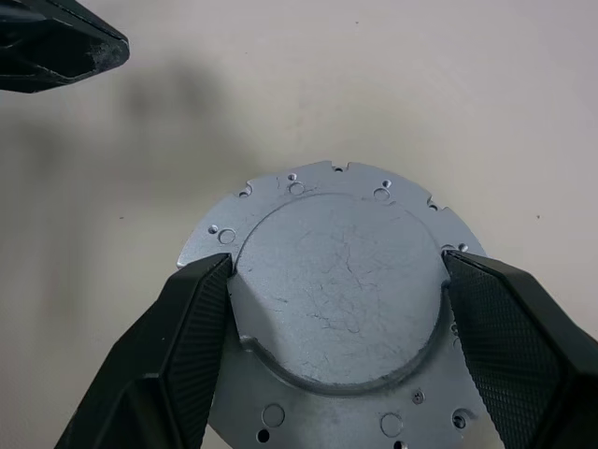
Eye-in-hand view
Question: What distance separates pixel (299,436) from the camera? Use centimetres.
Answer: About 7.9 cm from the camera.

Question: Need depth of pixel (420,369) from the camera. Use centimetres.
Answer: Around 8.7 cm.

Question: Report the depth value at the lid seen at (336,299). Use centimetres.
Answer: Somewhere near 9.2 cm.

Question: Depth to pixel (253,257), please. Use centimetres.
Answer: 9.9 cm from the camera.

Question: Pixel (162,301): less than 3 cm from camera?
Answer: No

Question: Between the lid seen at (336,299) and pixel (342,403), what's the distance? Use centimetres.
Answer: Somewhere around 2.4 cm.

